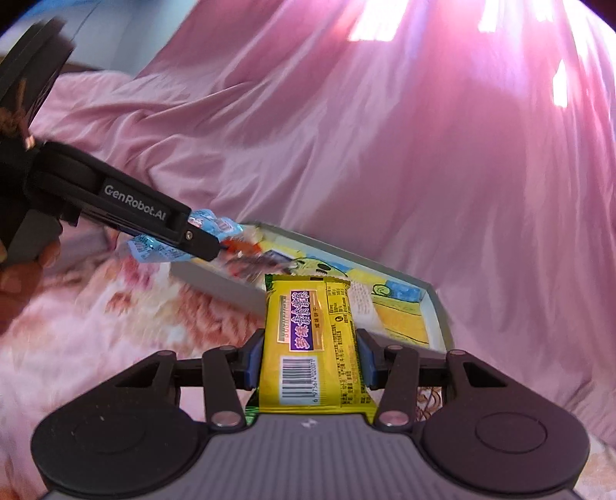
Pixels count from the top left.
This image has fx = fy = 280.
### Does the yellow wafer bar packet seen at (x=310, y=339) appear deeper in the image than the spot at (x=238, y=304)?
no

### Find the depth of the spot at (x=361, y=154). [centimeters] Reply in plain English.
The distance between the lens and the spot at (x=361, y=154) is 46.1 centimeters.

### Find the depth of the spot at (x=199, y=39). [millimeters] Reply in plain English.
Seen from the camera, the spot at (x=199, y=39) lies at a depth of 613 millimeters.

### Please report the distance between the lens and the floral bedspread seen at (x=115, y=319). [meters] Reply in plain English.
The floral bedspread seen at (x=115, y=319) has a depth from the camera of 0.294 meters.

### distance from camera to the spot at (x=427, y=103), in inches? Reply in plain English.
Seen from the camera, the spot at (x=427, y=103) lies at a depth of 17.1 inches.

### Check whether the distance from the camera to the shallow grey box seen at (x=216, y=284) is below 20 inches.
yes

